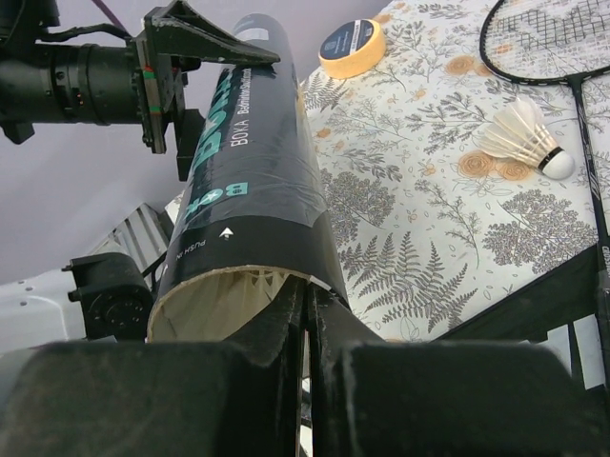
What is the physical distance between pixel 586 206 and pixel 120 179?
2.182ft

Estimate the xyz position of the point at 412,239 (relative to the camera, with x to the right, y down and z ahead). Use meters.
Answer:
(0.112, 0.007, 0.404)

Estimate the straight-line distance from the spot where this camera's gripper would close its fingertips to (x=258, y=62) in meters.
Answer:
0.168

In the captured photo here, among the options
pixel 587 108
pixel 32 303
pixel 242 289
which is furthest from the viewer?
pixel 587 108

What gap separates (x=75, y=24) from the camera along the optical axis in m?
0.506

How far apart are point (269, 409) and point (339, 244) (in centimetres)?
39.4

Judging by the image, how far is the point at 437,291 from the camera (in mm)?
361

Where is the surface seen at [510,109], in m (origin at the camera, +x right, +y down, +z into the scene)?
(0.197, -0.120, 0.362)

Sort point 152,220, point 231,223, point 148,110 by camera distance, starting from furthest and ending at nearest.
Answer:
point 152,220 > point 148,110 > point 231,223

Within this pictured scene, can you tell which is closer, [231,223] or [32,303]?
[231,223]

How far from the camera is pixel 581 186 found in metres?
0.353

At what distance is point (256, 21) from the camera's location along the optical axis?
0.360m

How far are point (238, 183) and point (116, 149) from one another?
0.573 metres

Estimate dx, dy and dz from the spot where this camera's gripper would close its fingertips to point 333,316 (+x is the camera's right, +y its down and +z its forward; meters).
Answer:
(0.008, 0.002, -0.055)

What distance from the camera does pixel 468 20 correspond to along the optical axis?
0.556 m

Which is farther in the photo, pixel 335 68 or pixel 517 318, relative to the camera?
pixel 335 68

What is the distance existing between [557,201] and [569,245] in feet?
0.160

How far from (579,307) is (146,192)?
0.661m

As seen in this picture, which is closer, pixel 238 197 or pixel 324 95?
pixel 238 197

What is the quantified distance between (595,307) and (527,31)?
385 millimetres

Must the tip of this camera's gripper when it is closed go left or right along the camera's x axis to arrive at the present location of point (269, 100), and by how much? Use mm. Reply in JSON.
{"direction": "left", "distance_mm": 20}

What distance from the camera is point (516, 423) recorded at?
2.9 cm

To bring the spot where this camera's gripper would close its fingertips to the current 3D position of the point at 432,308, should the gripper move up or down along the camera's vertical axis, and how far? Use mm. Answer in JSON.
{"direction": "down", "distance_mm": 54}

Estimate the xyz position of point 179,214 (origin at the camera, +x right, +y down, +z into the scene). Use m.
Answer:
(-0.051, -0.007, 0.147)

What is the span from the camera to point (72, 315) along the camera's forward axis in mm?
352

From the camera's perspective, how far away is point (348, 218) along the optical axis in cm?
45.8

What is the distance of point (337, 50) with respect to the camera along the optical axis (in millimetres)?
600
